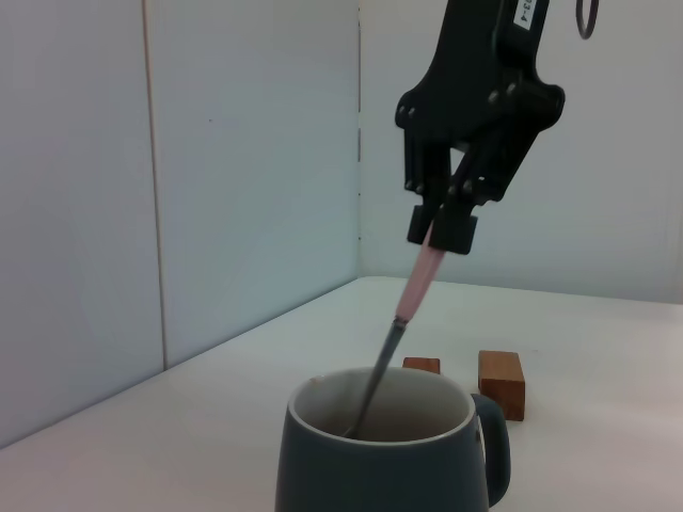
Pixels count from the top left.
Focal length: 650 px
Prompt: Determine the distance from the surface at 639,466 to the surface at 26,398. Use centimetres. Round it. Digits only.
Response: 41

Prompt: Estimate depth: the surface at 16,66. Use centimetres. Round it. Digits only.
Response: 43

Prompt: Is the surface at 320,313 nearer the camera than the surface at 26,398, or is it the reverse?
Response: surface at 26,398

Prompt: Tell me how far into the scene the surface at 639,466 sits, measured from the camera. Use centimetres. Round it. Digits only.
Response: 40

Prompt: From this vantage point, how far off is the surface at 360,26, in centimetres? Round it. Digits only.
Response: 91

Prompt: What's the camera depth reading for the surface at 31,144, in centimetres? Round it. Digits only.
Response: 45

